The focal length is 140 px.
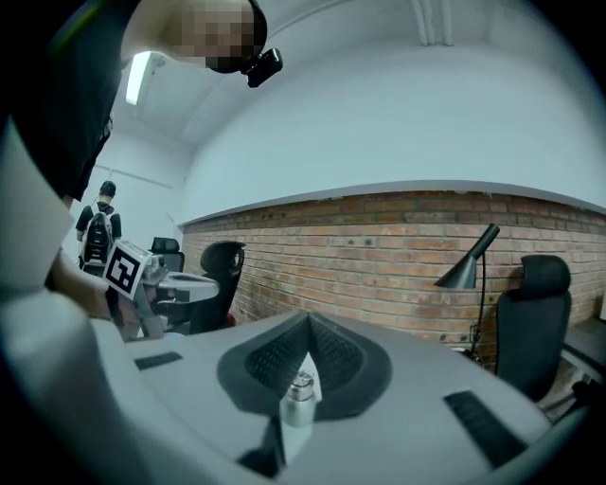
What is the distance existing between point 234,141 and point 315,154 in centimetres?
119.4

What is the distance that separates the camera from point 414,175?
0.45 metres

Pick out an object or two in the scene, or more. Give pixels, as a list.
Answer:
- backpack [94,237]
- cup [299,402]

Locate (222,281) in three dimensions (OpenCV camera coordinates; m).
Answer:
(-0.429, 0.209, 0.646)

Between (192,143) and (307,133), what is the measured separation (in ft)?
11.33

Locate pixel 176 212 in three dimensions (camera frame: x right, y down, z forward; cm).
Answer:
(-260.2, -55.1, 224.8)

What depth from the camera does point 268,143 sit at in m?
0.94

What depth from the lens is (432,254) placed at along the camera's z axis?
50.2cm

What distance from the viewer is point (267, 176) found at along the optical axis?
0.88 metres

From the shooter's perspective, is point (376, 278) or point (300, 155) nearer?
point (376, 278)

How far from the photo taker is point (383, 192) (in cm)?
63.5

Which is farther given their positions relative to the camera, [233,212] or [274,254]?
[233,212]

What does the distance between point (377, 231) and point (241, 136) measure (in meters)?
1.54

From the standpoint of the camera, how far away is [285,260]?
2.907ft

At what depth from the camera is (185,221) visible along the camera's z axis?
1.85m

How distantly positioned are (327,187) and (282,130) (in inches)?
25.79

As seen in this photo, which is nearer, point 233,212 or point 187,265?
point 233,212

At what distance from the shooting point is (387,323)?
553 mm
